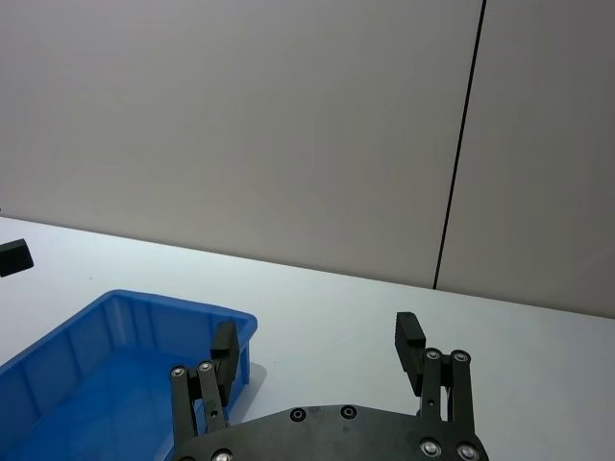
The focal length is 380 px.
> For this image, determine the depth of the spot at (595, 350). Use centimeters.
44.5
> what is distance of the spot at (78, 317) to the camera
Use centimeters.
36.9
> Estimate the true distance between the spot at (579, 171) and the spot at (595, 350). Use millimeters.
214
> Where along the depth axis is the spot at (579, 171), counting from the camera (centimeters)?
45.3
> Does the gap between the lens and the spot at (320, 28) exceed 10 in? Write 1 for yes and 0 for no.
1
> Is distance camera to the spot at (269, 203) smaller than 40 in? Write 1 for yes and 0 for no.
1
